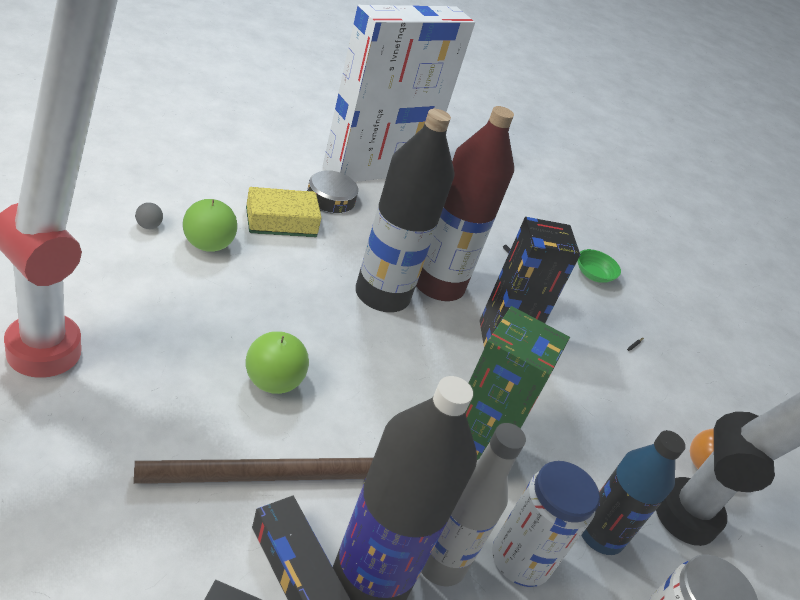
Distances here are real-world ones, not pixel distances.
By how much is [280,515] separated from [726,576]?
18.89 inches

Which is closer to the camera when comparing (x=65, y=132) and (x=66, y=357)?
(x=65, y=132)

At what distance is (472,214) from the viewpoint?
3.644 ft

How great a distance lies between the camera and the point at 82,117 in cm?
75.9

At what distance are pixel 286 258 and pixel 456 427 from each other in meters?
0.615

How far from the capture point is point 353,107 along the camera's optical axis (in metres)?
1.291

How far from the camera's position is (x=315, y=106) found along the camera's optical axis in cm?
157.2

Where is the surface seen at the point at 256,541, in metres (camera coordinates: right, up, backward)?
(-0.155, -0.261, -0.842)

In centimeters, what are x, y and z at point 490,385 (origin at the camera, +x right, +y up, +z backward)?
(10.3, -9.8, -89.2)

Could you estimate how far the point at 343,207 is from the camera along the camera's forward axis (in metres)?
1.311

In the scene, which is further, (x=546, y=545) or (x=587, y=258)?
(x=587, y=258)

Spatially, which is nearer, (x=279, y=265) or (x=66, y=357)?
(x=66, y=357)

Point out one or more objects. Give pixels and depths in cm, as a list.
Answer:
- bottle (407, 217): 105.3 cm

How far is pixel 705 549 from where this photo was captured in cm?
98.8

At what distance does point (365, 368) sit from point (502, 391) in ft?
0.808

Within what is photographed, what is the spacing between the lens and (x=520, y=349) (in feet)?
2.832

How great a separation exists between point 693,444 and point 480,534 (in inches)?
16.95

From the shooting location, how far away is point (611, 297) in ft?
4.398
